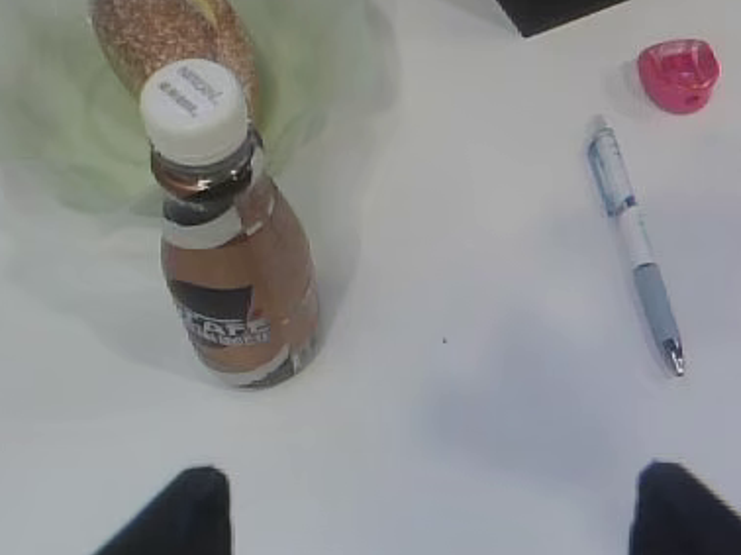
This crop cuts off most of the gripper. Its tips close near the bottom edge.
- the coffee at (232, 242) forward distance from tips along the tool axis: 0.220 m
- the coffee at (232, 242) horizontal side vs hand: Left
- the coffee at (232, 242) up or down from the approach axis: Down
